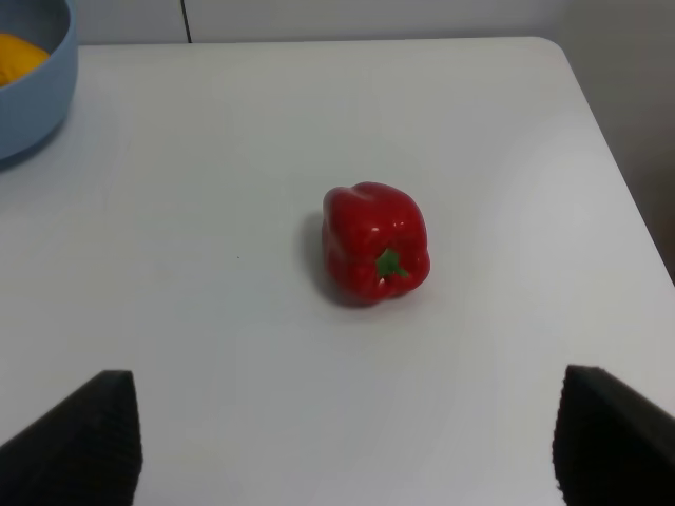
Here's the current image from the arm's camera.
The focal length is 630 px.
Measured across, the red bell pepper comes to 74 mm.
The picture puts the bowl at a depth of 493 mm.
